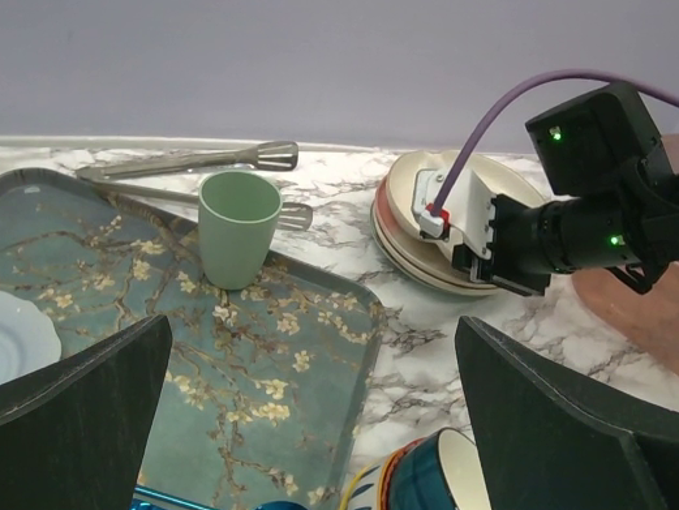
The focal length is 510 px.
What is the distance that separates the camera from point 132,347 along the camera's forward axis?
123 millimetres

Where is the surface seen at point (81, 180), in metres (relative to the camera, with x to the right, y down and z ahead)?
(-0.295, -0.085, 0.577)

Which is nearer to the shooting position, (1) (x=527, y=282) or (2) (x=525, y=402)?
(2) (x=525, y=402)

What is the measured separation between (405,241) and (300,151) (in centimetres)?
24.7

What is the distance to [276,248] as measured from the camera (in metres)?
0.592

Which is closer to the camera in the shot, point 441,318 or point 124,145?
point 441,318

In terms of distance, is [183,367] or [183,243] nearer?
[183,367]

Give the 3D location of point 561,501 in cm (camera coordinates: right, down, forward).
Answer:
(3.6, 4.0, 8.2)

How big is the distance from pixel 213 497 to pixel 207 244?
0.219 m

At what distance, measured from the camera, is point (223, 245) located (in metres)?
0.473

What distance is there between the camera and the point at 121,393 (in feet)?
0.379

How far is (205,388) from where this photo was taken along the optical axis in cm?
44.8

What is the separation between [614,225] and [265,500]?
0.333m

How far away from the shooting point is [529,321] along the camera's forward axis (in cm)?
60.4

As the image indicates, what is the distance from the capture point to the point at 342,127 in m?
0.752

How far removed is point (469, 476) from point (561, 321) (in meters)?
0.367

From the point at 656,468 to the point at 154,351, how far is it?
0.117m

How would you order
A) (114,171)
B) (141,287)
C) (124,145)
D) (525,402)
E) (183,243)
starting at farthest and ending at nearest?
(124,145) > (114,171) > (183,243) > (141,287) > (525,402)

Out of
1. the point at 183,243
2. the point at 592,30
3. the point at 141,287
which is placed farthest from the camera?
the point at 592,30

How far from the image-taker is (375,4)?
0.629 m

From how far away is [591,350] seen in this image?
595 millimetres

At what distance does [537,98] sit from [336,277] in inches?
18.75

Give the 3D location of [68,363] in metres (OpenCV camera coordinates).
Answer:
(-0.057, 0.023, 0.105)
